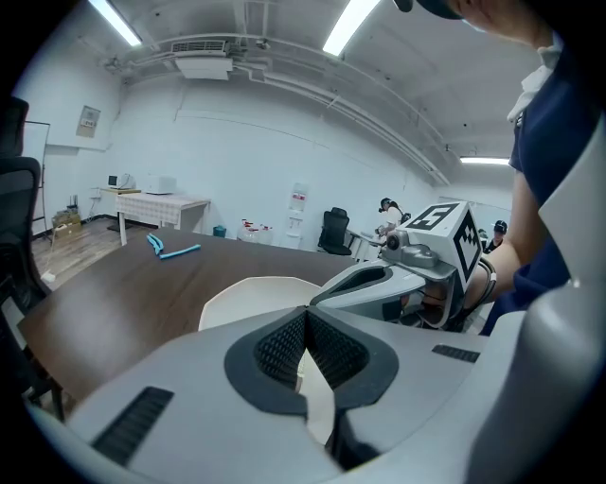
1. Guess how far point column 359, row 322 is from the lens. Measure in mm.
~77 millimeters.
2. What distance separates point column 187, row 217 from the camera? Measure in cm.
~165.6 centimeters.
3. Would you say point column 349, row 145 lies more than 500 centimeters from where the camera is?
No.
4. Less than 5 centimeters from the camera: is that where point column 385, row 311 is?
No.
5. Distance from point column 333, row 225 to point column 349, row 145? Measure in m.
~1.821 meters.
